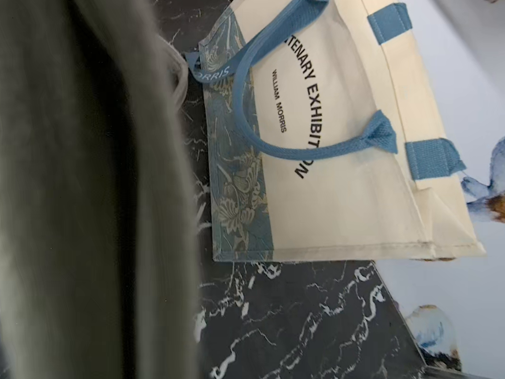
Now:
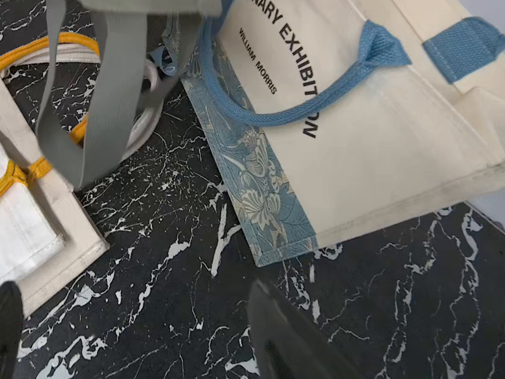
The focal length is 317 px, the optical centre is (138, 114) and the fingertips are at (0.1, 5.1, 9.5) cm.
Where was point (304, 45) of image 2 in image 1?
[323, 106]
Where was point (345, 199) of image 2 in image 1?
[307, 230]
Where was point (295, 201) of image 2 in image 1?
[267, 220]
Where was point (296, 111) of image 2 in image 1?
[296, 153]
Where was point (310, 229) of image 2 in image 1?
[270, 244]
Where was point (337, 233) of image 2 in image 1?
[291, 254]
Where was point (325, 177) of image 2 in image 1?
[298, 210]
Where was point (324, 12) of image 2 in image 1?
[349, 89]
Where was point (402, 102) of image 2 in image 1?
[379, 177]
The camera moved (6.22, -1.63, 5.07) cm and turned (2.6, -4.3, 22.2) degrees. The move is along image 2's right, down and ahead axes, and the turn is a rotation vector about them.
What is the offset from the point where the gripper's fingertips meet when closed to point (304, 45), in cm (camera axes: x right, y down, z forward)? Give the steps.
Match in image 1: (323, 106)
Lens distortion: small
Corrected for the turn = (323, 106) rotated by (-2.6, 4.3, -22.2) degrees = (340, 43)
Disparity in x = 340 - 304 = 36 px
Pixels from centre = 340 - 138 = 202 px
Depth = (focal length * move right - pixels from centre * move ahead) / disparity = (317 * 6.22 - 202 * 5.07) / 36 = (1971.74 - 1024.14) / 36 = 947.6 / 36 = 26.3 cm
Right of the camera ~ 13.8 cm
Down from the camera ~ -5.4 cm
Offset = (right, down, depth) - fingertips = (13.8, -5.4, 26.3) - (0.1, 5.1, 9.5) = (13.7, -10.5, 16.8) cm
Is that point where the fingertips would close? no
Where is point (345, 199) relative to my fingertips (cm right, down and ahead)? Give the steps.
Match in image 1: (307, 230)
Lens distortion: small, but non-square pixels can throw off triangulation
Depth ~ 25.2 cm
Right of the camera ~ 16.5 cm
Down from the camera ~ 6.2 cm
Offset = (right, down, depth) - fingertips = (16.5, 6.2, 25.2) - (0.1, 5.1, 9.5) = (16.4, 1.1, 15.7) cm
Is that point where the fingertips would close? no
